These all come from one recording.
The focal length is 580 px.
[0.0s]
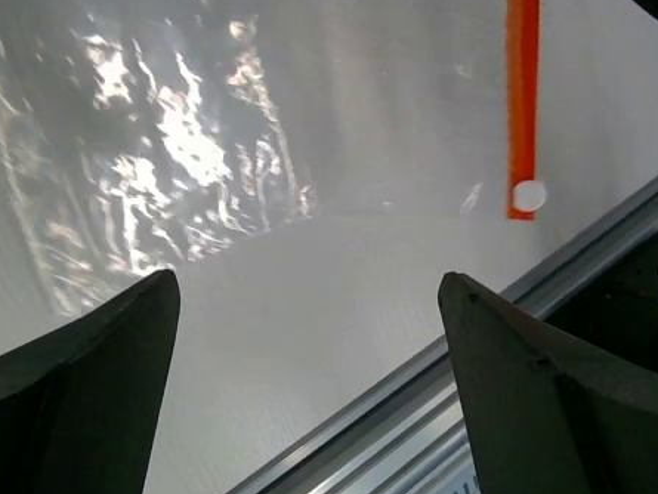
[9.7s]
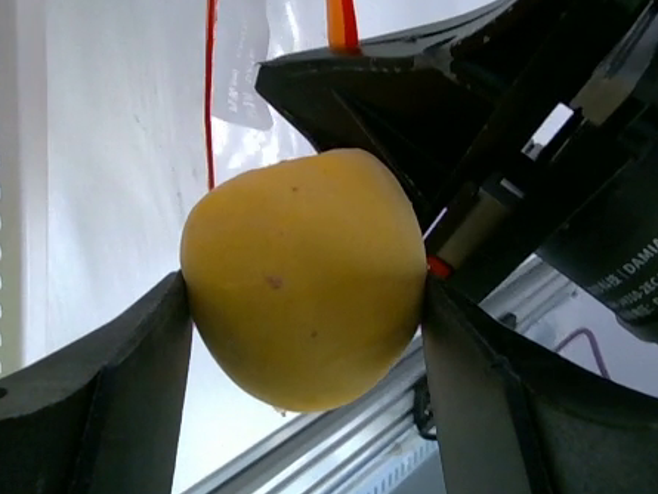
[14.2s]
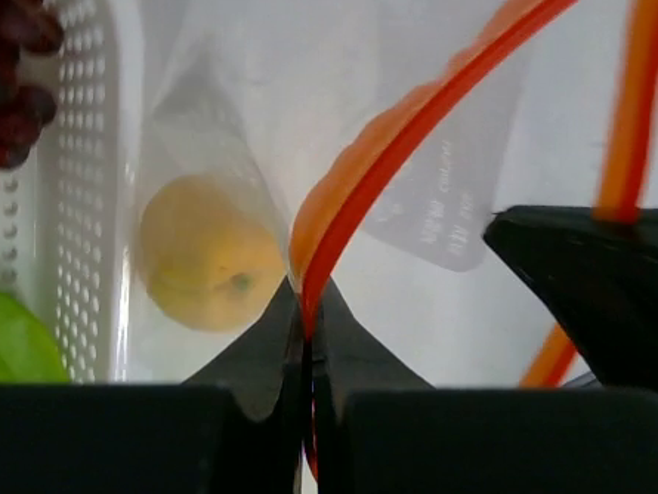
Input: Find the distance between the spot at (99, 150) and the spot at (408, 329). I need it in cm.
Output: Around 29.8 cm.
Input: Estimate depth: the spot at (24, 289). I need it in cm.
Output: Around 29.8 cm.
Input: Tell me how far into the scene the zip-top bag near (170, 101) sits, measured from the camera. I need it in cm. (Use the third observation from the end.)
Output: Around 26.6 cm.
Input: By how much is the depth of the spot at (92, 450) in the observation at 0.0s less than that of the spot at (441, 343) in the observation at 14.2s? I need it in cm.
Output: 40.0 cm.
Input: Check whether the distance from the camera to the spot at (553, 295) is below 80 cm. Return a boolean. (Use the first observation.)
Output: True
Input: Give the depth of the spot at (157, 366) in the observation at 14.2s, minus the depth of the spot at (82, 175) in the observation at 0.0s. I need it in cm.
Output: 10.0 cm.
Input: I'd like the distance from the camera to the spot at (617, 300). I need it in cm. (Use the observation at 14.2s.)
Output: Around 16.0 cm.
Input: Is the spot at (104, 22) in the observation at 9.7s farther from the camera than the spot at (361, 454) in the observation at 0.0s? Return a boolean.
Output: False
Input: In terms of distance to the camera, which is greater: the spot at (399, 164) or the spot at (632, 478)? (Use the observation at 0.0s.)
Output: The spot at (399, 164).
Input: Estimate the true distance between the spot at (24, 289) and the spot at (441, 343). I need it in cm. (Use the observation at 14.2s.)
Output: Around 32.4 cm.
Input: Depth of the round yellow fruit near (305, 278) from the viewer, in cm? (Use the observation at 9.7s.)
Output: Around 11.9 cm.
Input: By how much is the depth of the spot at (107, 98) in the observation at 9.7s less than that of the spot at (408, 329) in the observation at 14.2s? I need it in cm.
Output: 17.5 cm.
